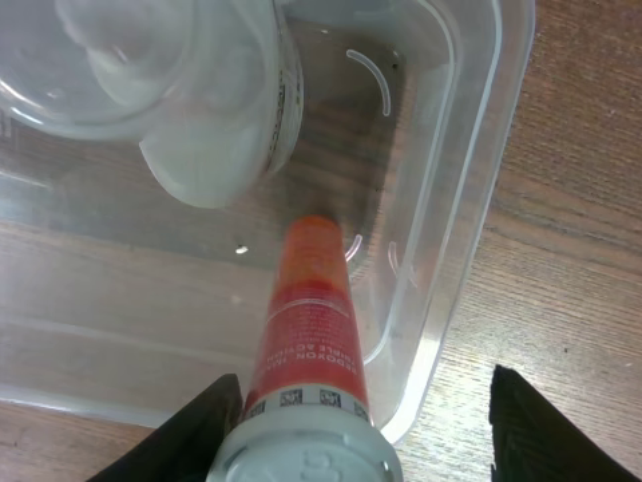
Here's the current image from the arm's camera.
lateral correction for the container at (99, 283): left
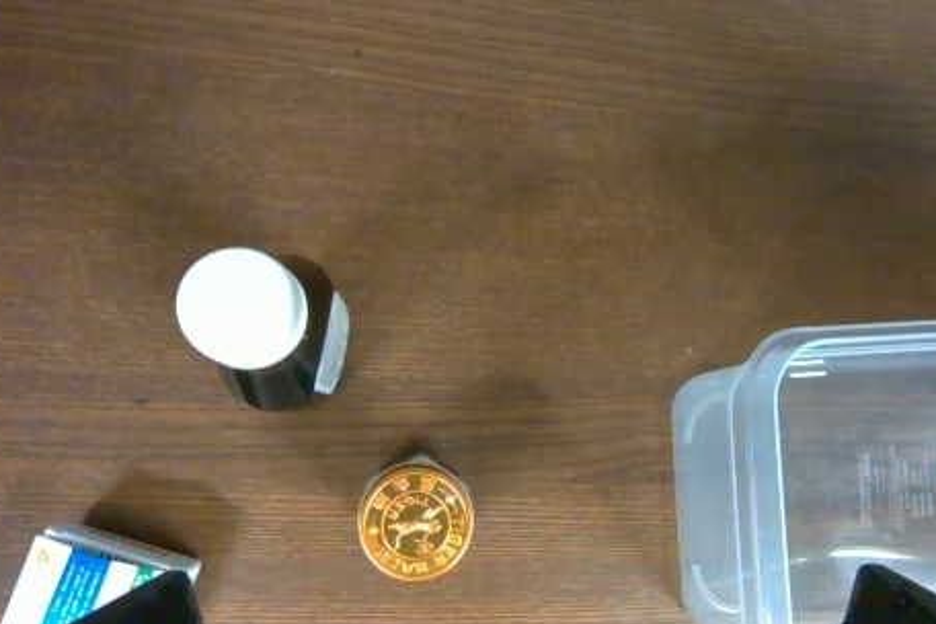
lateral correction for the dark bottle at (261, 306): left
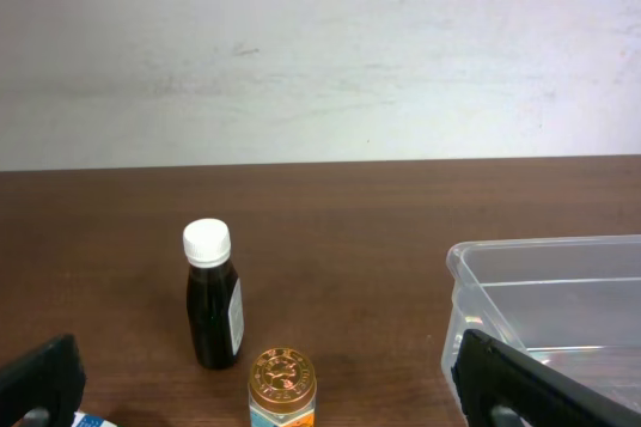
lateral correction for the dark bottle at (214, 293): left
